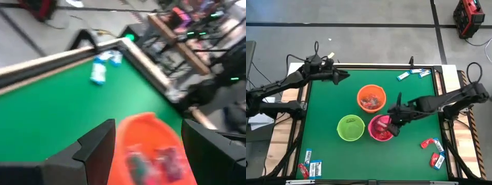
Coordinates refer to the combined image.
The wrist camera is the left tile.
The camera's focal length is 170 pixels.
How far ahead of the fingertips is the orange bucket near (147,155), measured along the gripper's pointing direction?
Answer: Around 191mm.
